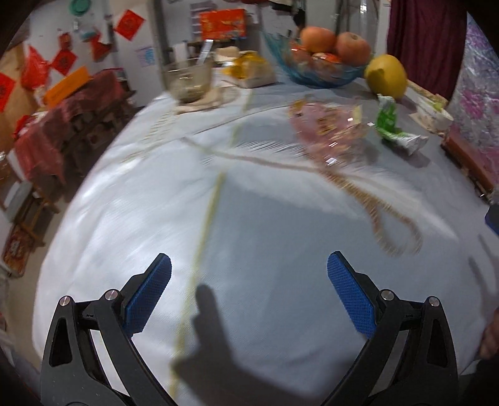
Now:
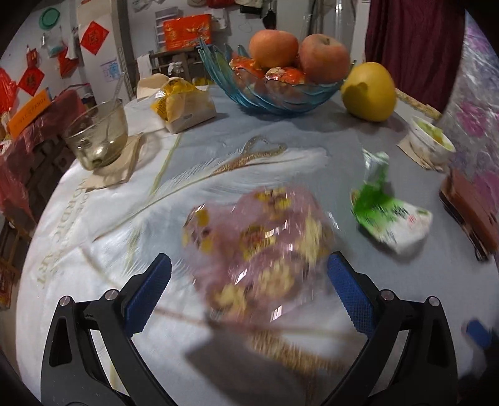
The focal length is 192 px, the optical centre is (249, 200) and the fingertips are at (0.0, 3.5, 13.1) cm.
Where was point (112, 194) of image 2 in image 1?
[205, 113]
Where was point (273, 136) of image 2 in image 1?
[319, 95]
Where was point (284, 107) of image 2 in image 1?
[326, 79]
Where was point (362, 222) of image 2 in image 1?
[382, 131]
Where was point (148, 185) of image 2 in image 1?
[238, 109]
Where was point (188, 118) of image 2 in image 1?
[257, 79]
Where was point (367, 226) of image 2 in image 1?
[385, 132]
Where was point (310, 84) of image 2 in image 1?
[344, 65]
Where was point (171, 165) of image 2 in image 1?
[252, 102]
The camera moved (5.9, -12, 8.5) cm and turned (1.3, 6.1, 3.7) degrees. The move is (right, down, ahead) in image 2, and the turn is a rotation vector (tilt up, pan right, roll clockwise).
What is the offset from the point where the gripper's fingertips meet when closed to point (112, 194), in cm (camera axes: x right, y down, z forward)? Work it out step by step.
Match in image 1: (205, 113)
Lens distortion: too large to triangulate
Depth ≈ 19.1 cm
Right of the camera ≈ -16.8 cm
Down from the camera ≈ -0.7 cm
Offset = (right, down, depth) − fingertips = (-16.8, -0.7, 19.1) − (0.0, 3.5, 13.1) = (-16.8, -4.2, 6.0) cm
Would the fingertips close on that exact spot? no
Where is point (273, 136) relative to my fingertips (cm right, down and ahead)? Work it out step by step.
Match in image 1: (319, 95)
Lens distortion: too large to triangulate
Depth ≈ 26.0 cm
Right of the camera ≈ 3.4 cm
Down from the camera ≈ -9.1 cm
Offset = (right, down, depth) − fingertips = (3.4, -9.1, 26.0) − (0.0, 3.5, 13.1) = (3.4, -12.6, 12.9) cm
Would the fingertips close on that exact spot? no
